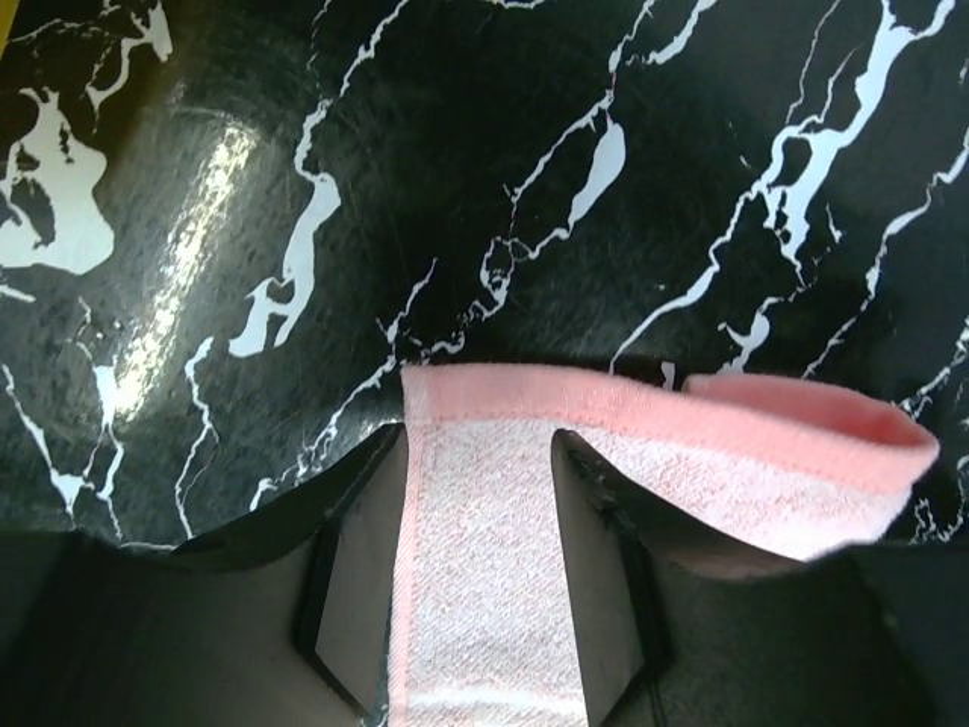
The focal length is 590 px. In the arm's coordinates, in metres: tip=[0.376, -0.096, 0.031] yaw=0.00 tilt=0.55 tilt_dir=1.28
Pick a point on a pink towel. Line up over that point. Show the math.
Pink towel: pixel (803, 468)
Where the gripper would land: (468, 414)
Gap right in the picture: about 0.100 m
Gap up in the picture: about -0.018 m
Picture right, in the arm's axes = (cos(yaw), sin(yaw)) = (cos(0.00), sin(0.00)) = (1.000, 0.000)
Picture up, in the arm's axes = (-sin(yaw), cos(yaw)) = (0.000, 1.000)
Move = gap right * picture right + gap up * picture up = 0.100 * (1.000, 0.000) + (-0.018) * (0.000, 1.000) = (0.100, -0.018) m
New position = tip + move = (0.376, -0.096) + (0.100, -0.018) = (0.476, -0.114) m
Length of the move = sqrt(0.100^2 + (-0.018)^2) = 0.102 m
Already lined up (within 0.02 m)? 0.102 >= 0.02, so no
